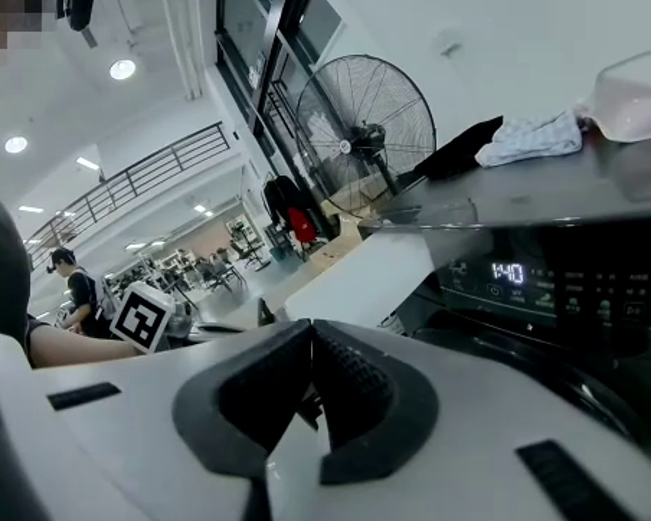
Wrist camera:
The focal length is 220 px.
**Which has more distance from the camera: point [481, 88] or point [428, 74]?**
Point [428, 74] is further.

**Depth of point [283, 95] from the viewer?**
Around 2.26 metres.

**Where along the depth axis is point [419, 66], counting from the camera?**
The camera is 0.67 metres from point [419, 66].

**Is point [179, 209] nearer the camera than point [270, 105], or is it the reverse?**
Point [270, 105] is closer to the camera.

